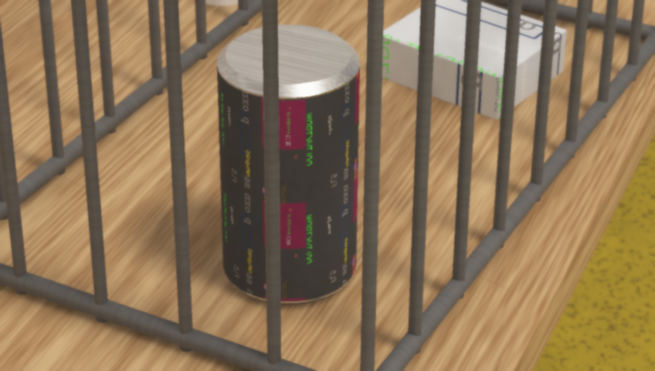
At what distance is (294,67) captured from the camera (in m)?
0.810

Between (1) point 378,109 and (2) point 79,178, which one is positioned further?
(2) point 79,178

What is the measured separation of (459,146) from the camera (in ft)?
2.698

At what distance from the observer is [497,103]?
100.5 cm

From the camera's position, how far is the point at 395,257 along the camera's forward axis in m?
0.897

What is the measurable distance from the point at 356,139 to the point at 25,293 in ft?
0.590

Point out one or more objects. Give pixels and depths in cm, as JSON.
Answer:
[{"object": "box", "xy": [453, 55], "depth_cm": 101.6}]

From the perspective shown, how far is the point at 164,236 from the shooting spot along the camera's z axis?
35.89 inches

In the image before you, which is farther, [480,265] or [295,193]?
[480,265]

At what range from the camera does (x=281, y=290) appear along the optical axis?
2.798 feet

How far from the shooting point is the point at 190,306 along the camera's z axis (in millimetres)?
819

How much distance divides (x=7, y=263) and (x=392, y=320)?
0.196 metres

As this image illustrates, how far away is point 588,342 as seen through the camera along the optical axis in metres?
2.150

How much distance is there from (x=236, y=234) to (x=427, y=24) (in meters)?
0.166

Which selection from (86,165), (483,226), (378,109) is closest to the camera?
(378,109)

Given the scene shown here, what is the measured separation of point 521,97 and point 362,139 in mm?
101

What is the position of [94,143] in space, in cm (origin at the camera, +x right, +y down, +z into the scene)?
(-10.4, -1.9, 79.7)

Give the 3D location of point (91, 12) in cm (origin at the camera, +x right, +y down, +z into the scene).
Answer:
(-14.8, -10.8, 112.0)
